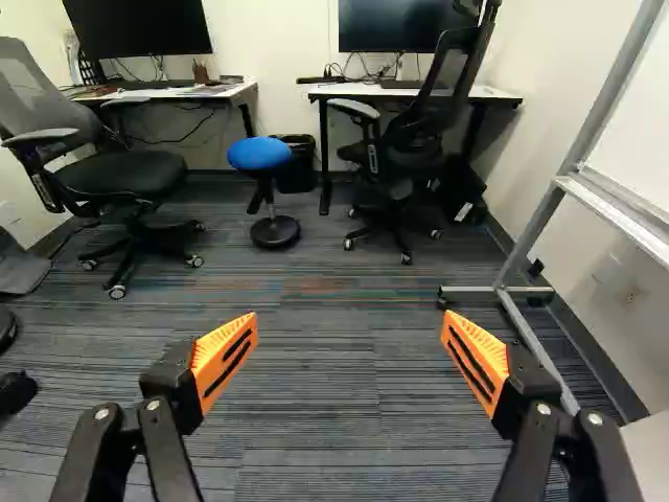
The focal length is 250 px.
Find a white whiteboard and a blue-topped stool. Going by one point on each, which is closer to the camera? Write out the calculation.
White whiteboard: at (625, 145), depth ≈ 64.0 cm
Blue-topped stool: at (261, 157), depth ≈ 119.1 cm
Comparison: 64.0 < 119.1
Closer: white whiteboard
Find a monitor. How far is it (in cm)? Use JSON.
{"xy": [112, 28], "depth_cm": 139.9}
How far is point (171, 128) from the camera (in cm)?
202.7
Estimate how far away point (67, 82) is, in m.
1.583
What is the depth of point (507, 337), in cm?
112.8
